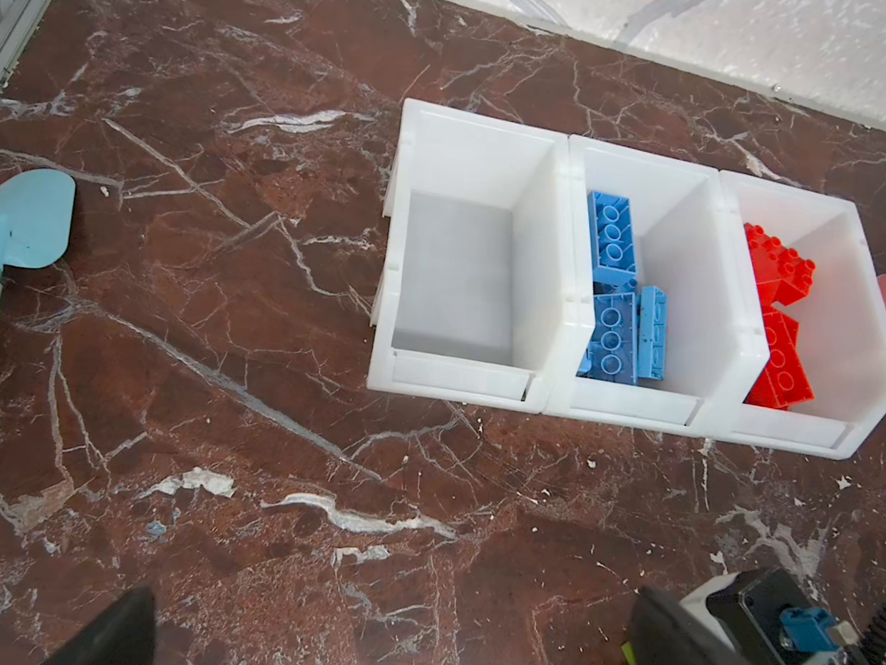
**Question:** Tap the pale blue trowel at 12,228 on its right side, camera view. Does the pale blue trowel at 12,228 end up farther or closer, relative to the blue lego at 611,216?
**Answer:** farther

**Question:** Does hugging the left side of the frame give less or more clearance from the pale blue trowel at 12,228 than hugging the right side?
**Answer:** less

**Question:** Suppose the blue lego at 611,216 stays put and the gripper edges right from the camera's view. Does the gap between them shrink?
**Answer:** yes

